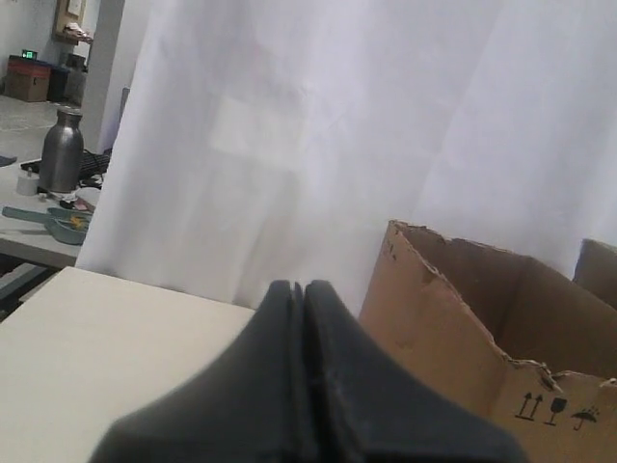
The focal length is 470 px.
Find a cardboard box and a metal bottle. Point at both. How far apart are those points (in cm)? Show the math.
Cardboard box: pixel (596, 267), depth ~ 53.2 cm
Metal bottle: pixel (63, 147), depth ~ 91.2 cm
Difference in the image plane ~ 80.6 cm
Depth difference = 91.2 - 53.2 = 38.0 cm
Straight-line distance = sqrt(difference in the image plane**2 + depth difference**2) = sqrt(80.6**2 + 38.0**2) = 89.1 cm
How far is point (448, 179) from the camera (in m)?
0.655
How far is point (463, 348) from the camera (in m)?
0.352
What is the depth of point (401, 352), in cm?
46.5
